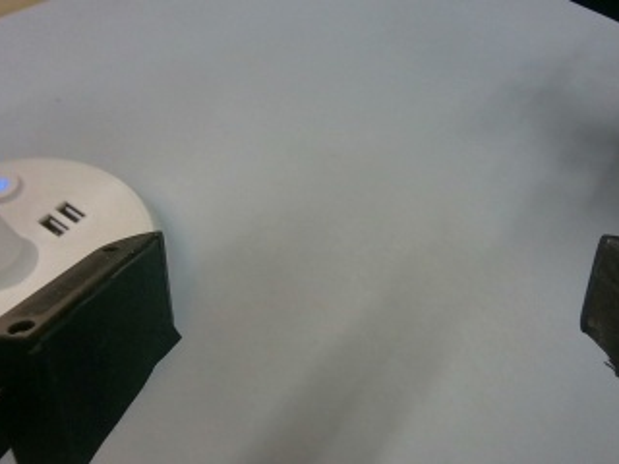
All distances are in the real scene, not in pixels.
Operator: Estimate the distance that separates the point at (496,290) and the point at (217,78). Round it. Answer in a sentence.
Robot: I'd say 22 centimeters.
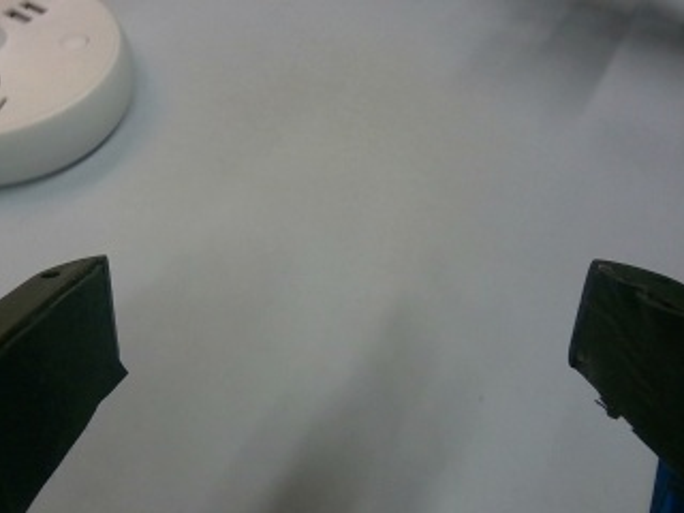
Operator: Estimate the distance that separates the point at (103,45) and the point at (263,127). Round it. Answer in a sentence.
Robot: I'd say 8 centimeters.
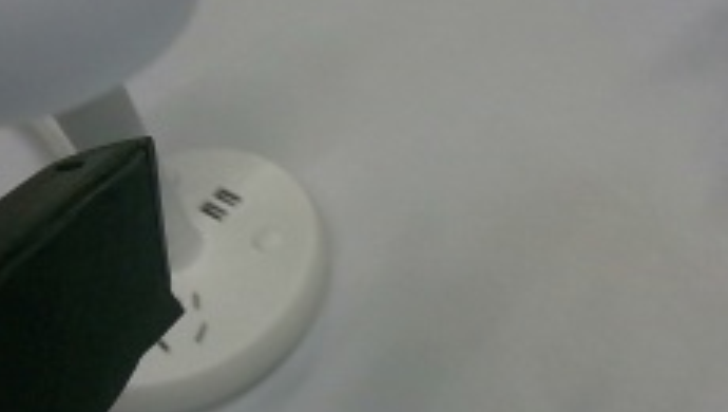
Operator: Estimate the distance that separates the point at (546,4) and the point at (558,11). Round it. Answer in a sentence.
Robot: I'd say 1 centimeter.
